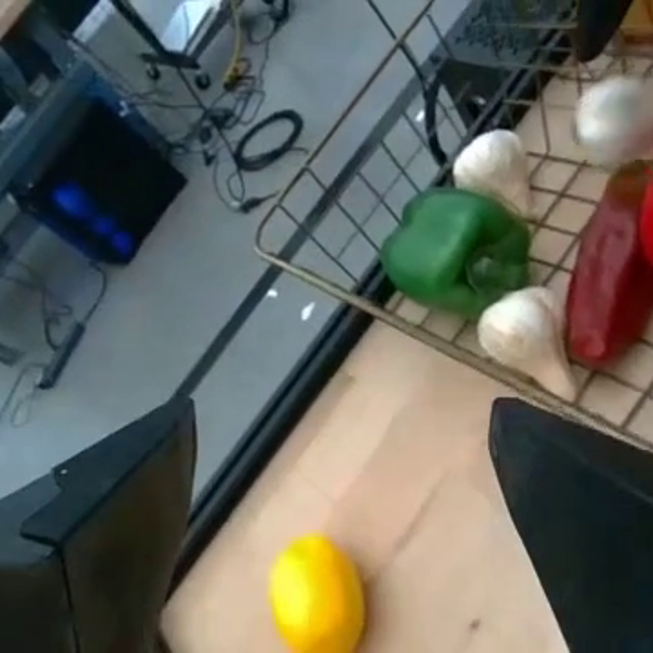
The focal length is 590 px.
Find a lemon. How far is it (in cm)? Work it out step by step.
Position in the image: (318, 588)
Edges: (269, 593), (365, 593)
Apparent size = 365 − 269 = 96 px
Real size ≈ 5.2 cm
Distance from the camera = focal length × real size / apparent size = 590 × 5.2 / 96 = 32.0 cm
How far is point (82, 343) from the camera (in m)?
2.318
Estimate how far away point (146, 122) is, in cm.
239.1
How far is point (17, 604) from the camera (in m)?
0.051
